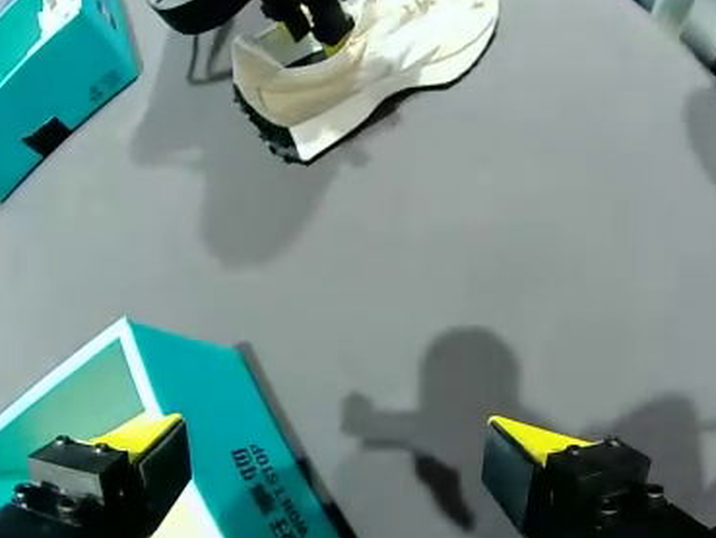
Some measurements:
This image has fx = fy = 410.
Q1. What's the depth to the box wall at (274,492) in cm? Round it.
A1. 22

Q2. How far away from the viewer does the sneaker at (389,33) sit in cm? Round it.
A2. 29

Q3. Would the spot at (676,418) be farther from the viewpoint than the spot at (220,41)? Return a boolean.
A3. false

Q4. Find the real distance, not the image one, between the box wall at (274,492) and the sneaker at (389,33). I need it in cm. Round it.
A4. 34

